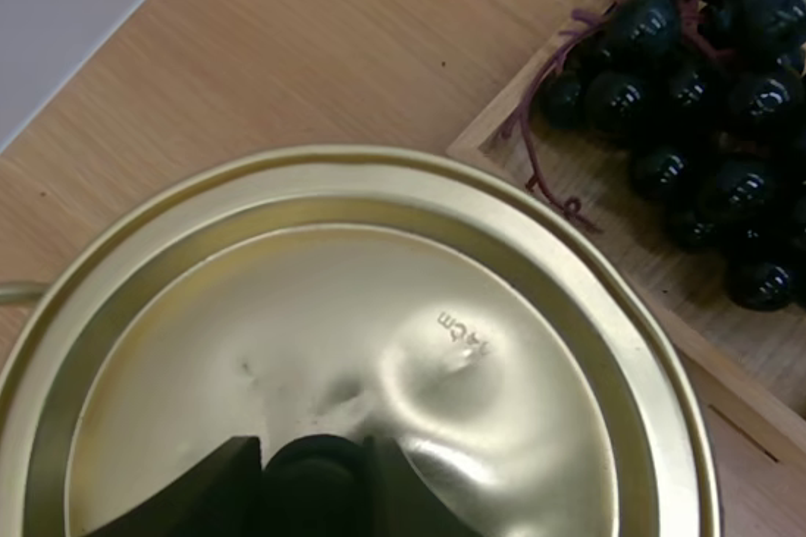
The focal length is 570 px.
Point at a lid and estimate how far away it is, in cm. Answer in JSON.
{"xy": [358, 291], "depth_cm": 14.4}
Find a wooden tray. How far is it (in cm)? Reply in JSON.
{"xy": [761, 367], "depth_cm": 19.8}
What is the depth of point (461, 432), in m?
0.139
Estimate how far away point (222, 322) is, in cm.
14.6
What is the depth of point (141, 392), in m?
0.147
